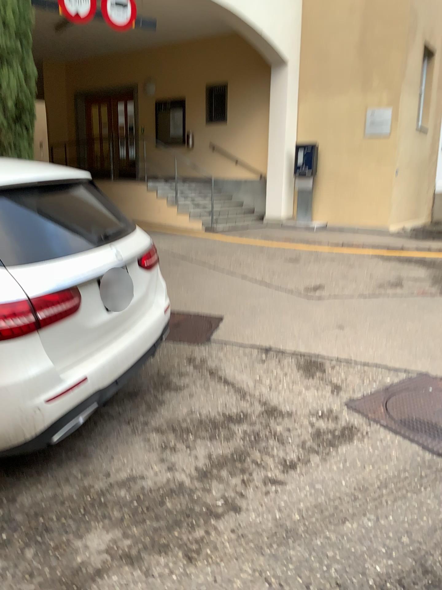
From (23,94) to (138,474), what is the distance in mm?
3455

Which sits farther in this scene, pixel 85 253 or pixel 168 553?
pixel 85 253

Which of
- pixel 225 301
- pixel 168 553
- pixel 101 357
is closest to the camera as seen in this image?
pixel 168 553

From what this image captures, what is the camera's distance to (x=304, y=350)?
148 inches

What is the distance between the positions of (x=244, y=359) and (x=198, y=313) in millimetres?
978

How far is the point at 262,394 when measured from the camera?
10.1ft

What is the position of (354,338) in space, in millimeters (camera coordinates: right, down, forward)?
(1099, 411, 3994)

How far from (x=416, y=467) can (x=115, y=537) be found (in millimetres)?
1445

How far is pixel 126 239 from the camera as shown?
2.62 metres

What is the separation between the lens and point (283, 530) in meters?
1.97

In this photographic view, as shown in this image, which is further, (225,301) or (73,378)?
(225,301)

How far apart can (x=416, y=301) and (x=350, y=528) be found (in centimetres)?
321

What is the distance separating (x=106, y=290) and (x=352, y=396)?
1.68 m

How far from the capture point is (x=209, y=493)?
217 centimetres

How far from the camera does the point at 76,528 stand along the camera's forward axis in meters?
1.97

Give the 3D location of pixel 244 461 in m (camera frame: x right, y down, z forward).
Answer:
(0.12, 0.85, 2.41)

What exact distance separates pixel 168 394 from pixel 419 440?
1.47 meters

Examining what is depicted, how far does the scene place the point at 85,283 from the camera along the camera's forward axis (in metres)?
2.25

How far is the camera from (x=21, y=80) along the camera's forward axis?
164 inches

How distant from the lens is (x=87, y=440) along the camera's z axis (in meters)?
2.57

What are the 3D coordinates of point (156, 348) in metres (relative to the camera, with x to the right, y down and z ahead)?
(-0.46, 0.43, 3.56)

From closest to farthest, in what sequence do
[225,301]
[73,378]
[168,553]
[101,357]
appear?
[168,553], [73,378], [101,357], [225,301]
